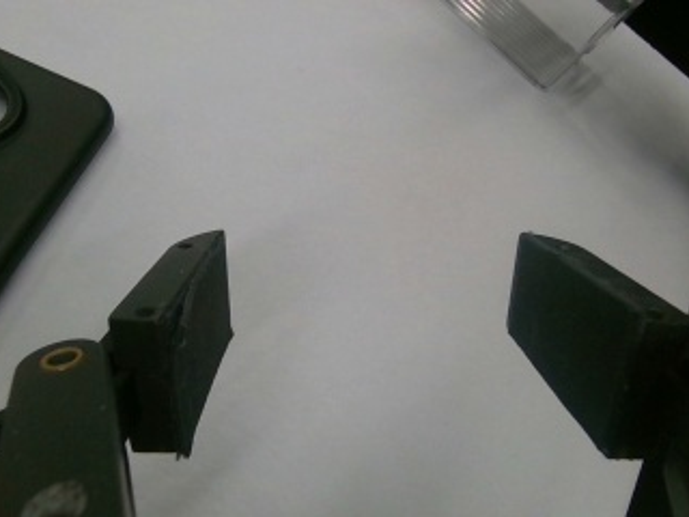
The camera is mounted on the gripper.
At what distance from the camera does the spot at 362,378 appear?
[A] 8.9cm
[B] 17.7cm
[C] 70.9cm
[D] 35.5cm
=> B
what depth is the spot at 240,78 at
[A] 41.5cm
[B] 22.4cm
=> B
Which one is more distant from the lens: the spot at 18,330 or the spot at 280,104?
[A] the spot at 18,330
[B] the spot at 280,104
=> B
